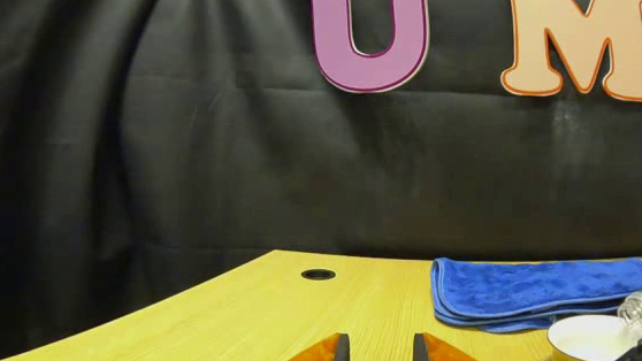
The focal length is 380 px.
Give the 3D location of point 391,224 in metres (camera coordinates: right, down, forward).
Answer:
(0.131, 0.095, 0.687)

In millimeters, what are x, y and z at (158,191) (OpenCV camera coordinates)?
(-300, 22, 635)

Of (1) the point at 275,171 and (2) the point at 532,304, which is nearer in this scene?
(2) the point at 532,304

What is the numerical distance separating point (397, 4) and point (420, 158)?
315 millimetres

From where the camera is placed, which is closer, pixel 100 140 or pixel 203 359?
pixel 203 359

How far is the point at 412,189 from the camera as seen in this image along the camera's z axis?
66.5 centimetres

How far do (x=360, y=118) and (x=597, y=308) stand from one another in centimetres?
52.6

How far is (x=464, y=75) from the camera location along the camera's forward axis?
60.4 cm

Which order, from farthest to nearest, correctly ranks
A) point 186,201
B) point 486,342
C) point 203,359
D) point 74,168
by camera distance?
point 186,201 > point 74,168 > point 486,342 > point 203,359

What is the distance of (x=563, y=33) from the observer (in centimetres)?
52.8

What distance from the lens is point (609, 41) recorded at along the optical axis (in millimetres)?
503

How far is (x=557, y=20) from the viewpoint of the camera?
52.6 centimetres

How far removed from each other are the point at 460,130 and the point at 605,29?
1.277 ft

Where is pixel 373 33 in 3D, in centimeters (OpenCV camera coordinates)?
(8.7, -30.7, 63.5)

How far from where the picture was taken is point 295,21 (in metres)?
0.706

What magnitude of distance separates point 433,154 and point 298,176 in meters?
0.260

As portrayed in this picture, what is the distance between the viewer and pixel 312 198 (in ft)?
2.366

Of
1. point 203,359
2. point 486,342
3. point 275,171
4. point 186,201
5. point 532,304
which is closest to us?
point 203,359

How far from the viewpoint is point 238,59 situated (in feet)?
2.373

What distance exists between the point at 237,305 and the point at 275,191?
34.6 centimetres

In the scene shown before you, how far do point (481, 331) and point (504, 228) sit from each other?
351 millimetres

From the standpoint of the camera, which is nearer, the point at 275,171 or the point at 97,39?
the point at 97,39

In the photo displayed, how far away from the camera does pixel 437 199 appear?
25.72 inches
